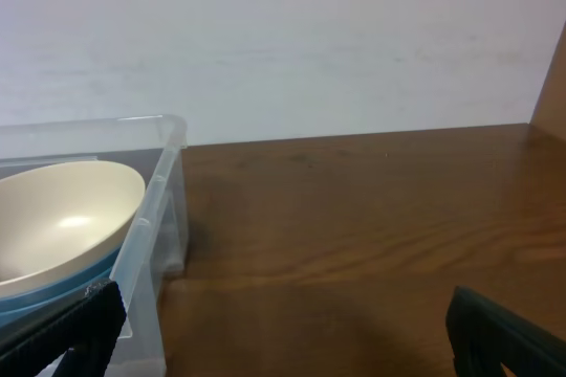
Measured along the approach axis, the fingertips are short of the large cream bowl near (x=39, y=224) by 20.2 cm.
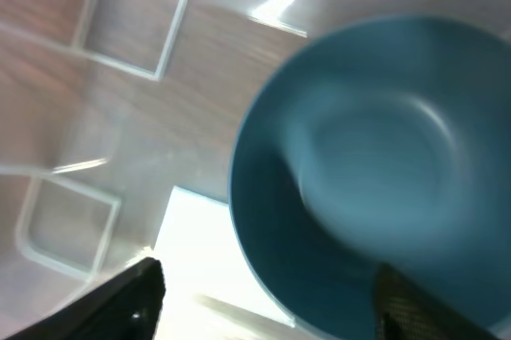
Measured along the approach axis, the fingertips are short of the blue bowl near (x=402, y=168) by 13.6 cm.
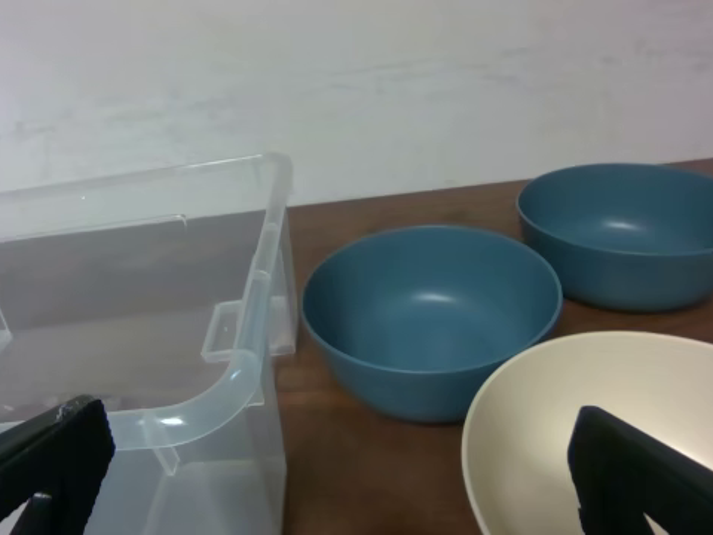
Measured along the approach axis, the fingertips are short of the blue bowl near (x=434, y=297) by 27.8 cm.
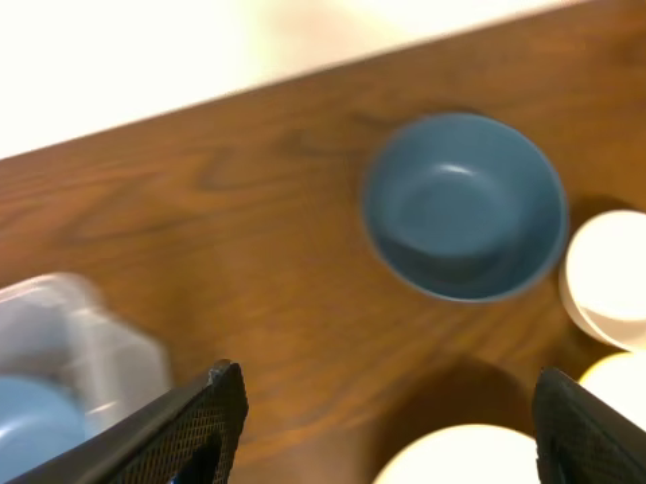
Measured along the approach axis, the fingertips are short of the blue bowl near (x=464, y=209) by 32.9 cm.
